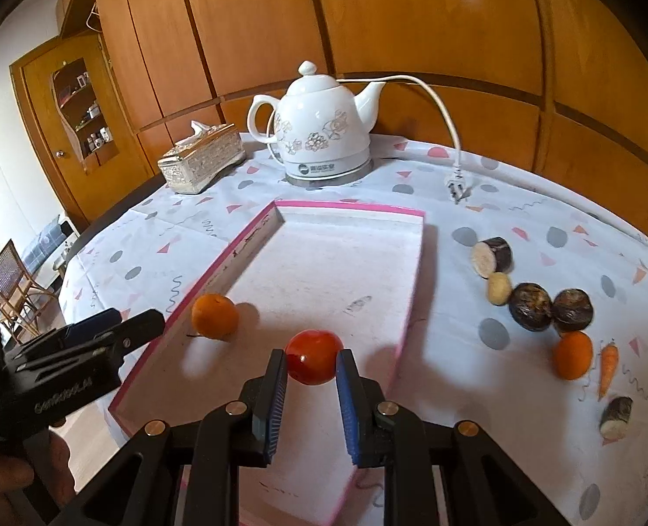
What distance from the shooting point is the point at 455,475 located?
51mm

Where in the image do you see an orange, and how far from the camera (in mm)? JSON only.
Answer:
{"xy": [215, 316], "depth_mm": 203}

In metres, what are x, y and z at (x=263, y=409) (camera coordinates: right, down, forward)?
(-0.019, 0.047, 0.075)

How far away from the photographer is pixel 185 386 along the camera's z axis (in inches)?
7.29

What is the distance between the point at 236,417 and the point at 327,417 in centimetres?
10.7

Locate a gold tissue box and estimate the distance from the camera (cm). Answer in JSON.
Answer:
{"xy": [203, 158], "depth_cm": 48.4}

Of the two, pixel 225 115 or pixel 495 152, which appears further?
pixel 225 115

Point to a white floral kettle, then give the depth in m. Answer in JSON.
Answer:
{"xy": [321, 133], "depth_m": 0.350}

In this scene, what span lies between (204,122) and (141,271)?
0.595 metres

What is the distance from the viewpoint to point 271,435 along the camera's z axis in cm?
6.9

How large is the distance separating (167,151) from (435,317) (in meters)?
1.176

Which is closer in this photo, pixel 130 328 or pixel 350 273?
pixel 130 328

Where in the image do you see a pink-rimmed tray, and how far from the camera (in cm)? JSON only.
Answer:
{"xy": [375, 293], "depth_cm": 23.2}

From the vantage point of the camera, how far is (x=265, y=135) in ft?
2.014

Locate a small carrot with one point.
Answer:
[607, 369]

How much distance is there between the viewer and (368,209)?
291 mm

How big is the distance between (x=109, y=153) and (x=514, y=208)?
350.5 cm

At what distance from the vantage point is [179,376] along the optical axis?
192mm

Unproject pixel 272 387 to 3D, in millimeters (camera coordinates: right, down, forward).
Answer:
(-19, 45, 89)

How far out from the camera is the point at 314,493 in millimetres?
118

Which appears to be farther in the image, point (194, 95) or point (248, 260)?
point (194, 95)

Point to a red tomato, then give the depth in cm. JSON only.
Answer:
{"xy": [313, 363], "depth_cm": 12.3}

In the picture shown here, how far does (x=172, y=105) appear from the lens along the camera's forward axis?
2.358 ft
